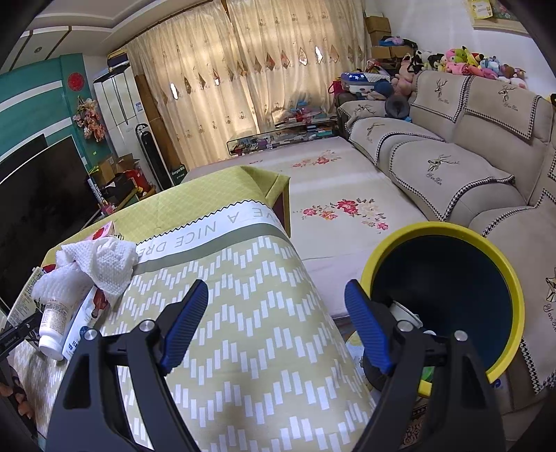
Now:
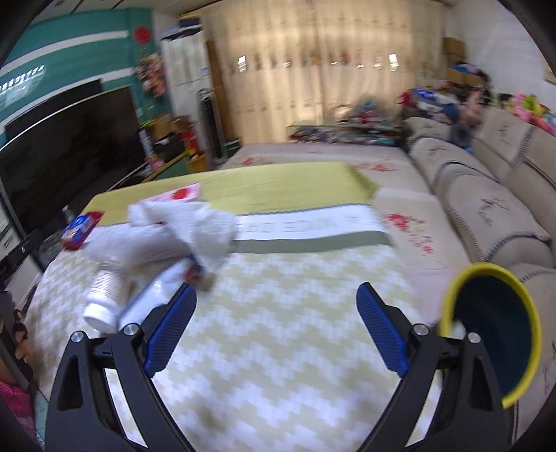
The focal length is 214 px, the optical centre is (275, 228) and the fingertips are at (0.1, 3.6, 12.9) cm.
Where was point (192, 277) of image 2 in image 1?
[100, 302]
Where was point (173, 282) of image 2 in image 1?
[88, 308]
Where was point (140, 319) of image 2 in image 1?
[73, 341]
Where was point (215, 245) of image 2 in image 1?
[115, 271]
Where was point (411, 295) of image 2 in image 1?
[290, 283]
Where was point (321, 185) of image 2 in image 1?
[209, 196]
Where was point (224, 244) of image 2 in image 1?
[125, 269]
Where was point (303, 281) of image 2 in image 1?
[182, 289]
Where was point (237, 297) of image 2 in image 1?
[134, 312]
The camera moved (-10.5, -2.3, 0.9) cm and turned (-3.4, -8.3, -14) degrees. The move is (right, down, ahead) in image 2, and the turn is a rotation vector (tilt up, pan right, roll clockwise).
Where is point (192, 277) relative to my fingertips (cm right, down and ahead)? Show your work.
In image 1: (100, 302)
Lens distortion: too large to triangulate
Estimated depth ≈ 19.6 cm
Right of the camera ≈ -8.2 cm
Down from the camera ≈ 4.9 cm
Offset = (right, down, depth) − fingertips = (-8.2, 4.9, 19.6) − (0.1, 3.6, 12.9) = (-8.3, 1.3, 6.7) cm
Between the fingers? no
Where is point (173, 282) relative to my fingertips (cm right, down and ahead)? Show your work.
In image 1: (88, 308)
Lens distortion: too large to triangulate
Estimated depth ≈ 18.7 cm
Right of the camera ≈ -10.0 cm
Down from the camera ≈ 5.3 cm
Offset = (right, down, depth) − fingertips = (-10.0, 5.3, 18.7) − (0.1, 3.6, 12.9) = (-10.1, 1.7, 5.8) cm
Between the fingers? no
